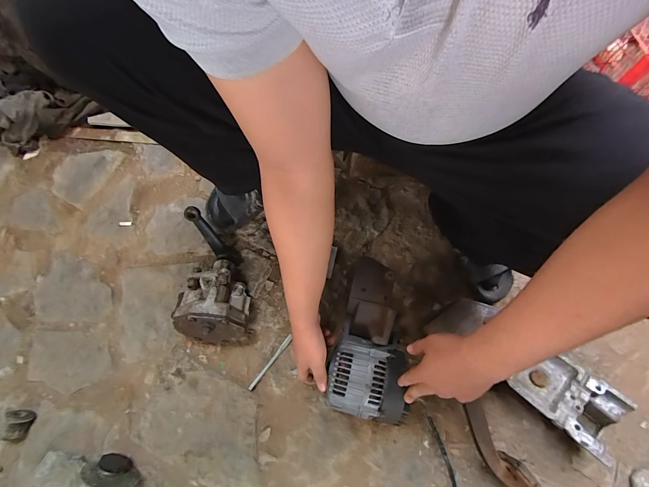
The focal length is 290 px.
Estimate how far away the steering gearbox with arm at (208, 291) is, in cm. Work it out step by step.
Edge pixels: (197, 207), (181, 334)
Actual size ≈ 26.8 cm
Apparent size = √((197 − 181)² + (334 − 207)²) = 128 px
Distance from the camera = focal length × actual size / apparent size = 290 × 26.8 / 128 = 60.7 cm
